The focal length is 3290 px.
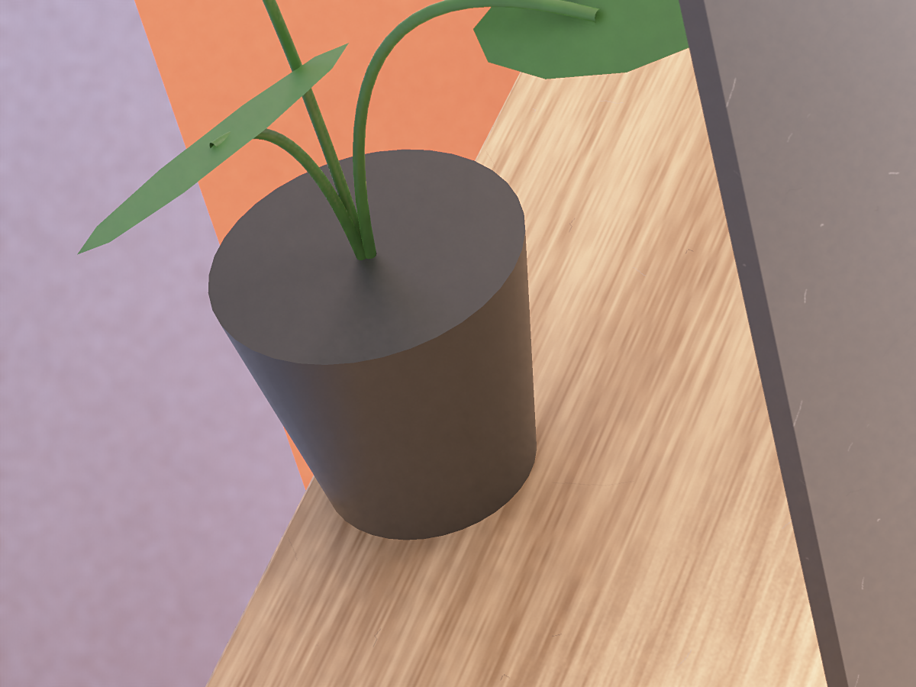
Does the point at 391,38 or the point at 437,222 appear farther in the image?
the point at 437,222

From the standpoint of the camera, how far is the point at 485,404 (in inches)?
42.92

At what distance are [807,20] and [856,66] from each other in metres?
0.022

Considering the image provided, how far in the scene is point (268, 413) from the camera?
5.527ft

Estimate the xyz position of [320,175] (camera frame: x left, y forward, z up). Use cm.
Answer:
(4.4, 106.1, 5.4)

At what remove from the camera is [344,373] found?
3.469 feet

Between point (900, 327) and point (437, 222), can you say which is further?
point (437, 222)

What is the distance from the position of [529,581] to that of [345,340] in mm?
108

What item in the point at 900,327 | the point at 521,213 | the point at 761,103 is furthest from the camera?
the point at 521,213

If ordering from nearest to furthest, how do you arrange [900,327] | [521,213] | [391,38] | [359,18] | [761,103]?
[761,103]
[900,327]
[391,38]
[521,213]
[359,18]

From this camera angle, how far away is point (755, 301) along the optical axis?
0.712 metres

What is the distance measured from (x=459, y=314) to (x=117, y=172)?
495 millimetres

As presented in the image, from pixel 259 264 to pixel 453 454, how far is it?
9.1cm

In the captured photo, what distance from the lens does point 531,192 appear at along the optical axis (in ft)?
4.121

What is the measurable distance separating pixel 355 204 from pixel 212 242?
1.668 feet

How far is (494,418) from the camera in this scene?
1098 millimetres

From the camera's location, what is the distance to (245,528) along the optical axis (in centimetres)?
167.0

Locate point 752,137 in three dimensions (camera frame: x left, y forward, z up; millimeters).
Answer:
(-61, 683, 43)

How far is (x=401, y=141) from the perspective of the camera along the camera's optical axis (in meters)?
2.559

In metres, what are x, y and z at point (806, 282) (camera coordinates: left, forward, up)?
(-0.076, 0.715, 0.013)

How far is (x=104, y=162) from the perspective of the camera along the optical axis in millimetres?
1510

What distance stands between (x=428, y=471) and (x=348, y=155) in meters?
1.477

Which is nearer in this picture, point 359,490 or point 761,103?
point 761,103
